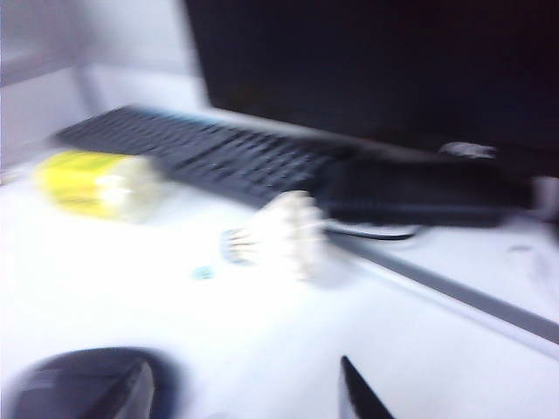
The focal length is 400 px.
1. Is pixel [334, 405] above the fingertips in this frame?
No.
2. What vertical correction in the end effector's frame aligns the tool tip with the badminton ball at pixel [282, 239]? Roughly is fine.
For the arm to point straight at the badminton ball at pixel [282, 239], its up/down shift in the end effector's frame is 0.08 metres down.
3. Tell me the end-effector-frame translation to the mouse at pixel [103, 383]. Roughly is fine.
The three-part move needed to put the fingertips on the mouse at pixel [103, 383] is 0.09 metres to the left, 0.11 metres down and 0.07 metres forward.
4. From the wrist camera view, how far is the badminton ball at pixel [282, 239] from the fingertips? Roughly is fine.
The badminton ball at pixel [282, 239] sits 0.19 metres from the gripper's fingertips.
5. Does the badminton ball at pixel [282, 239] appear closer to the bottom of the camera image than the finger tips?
No.
